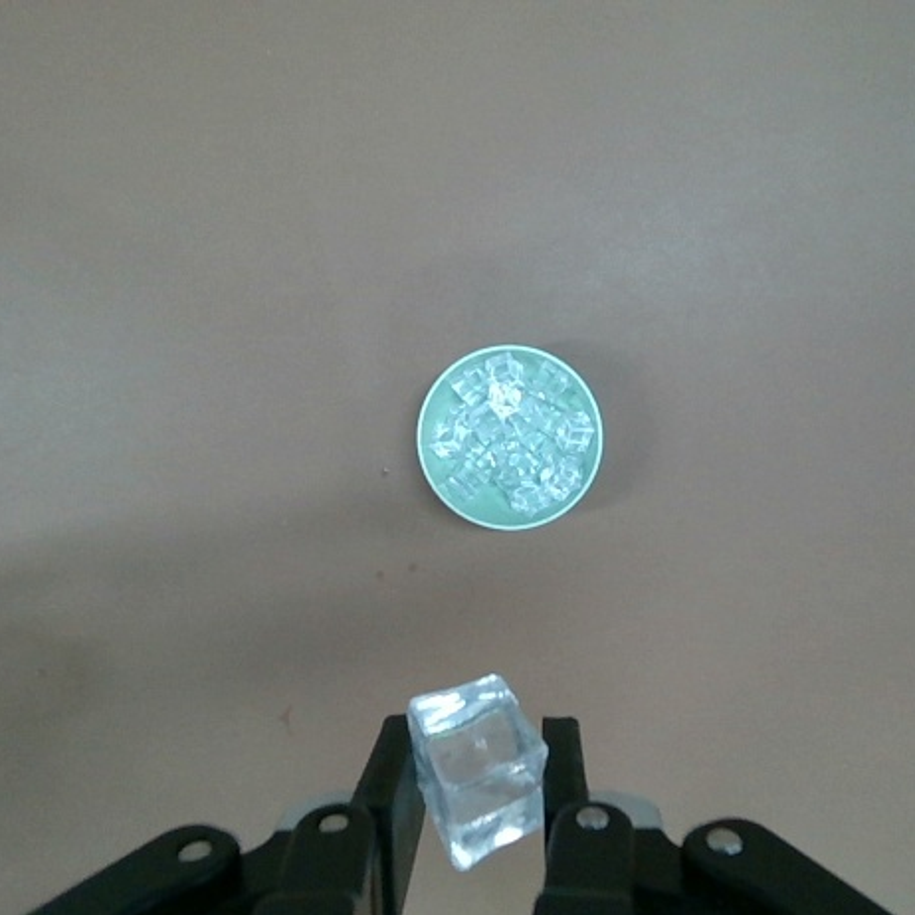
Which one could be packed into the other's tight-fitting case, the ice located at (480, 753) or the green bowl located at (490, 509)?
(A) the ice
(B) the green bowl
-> A
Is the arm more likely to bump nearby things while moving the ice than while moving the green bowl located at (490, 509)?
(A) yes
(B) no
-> B
